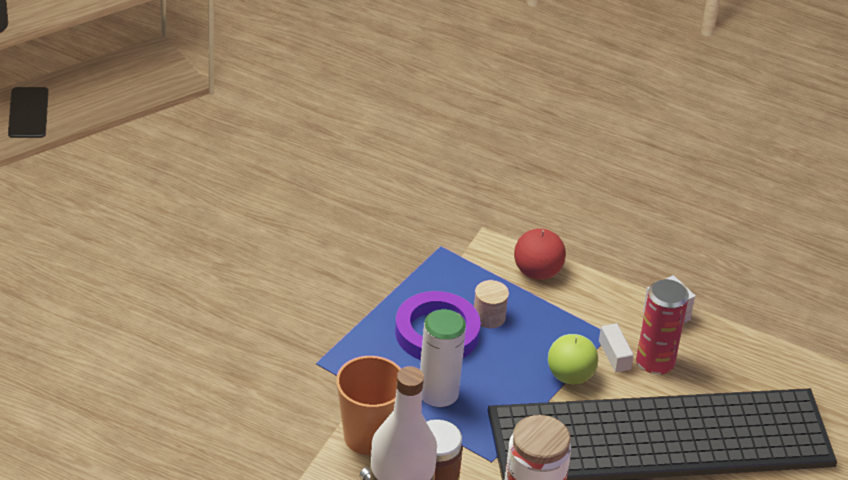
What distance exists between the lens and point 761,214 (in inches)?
166.27

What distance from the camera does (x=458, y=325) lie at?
2.743m

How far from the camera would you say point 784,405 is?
9.324 feet

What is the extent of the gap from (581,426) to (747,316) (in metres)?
1.289

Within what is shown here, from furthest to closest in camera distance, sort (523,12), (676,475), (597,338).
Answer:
1. (523,12)
2. (597,338)
3. (676,475)

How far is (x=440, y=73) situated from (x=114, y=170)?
726 millimetres

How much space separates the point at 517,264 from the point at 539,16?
1.740m

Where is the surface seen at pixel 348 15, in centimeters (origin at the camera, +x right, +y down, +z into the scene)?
(-16.1, -47.7, 461.2)

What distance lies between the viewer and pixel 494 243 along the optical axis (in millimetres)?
3062

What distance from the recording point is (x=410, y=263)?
4.059m

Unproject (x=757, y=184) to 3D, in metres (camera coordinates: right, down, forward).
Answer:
(0.660, -0.110, 4.289)

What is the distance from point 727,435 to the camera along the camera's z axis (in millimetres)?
2792

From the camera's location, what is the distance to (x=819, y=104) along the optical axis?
448.9 cm

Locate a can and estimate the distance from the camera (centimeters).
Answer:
[662,326], 282.4 centimeters

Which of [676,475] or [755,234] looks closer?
[676,475]

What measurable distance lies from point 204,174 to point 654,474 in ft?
5.519

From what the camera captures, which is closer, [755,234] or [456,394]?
[456,394]

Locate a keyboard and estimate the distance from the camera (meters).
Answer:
(680, 434), 2.788 meters

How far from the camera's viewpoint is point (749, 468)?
2763 mm
